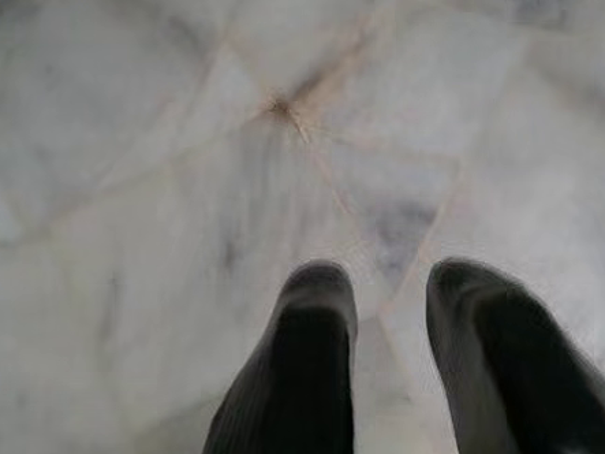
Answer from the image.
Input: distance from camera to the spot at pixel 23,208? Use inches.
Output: 33.5 inches
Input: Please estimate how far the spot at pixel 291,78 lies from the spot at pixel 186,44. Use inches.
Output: 7.1 inches
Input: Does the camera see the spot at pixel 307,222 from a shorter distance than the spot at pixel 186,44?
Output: yes
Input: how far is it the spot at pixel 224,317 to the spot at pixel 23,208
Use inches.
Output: 14.6 inches
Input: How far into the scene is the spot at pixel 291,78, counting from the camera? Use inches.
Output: 32.4 inches
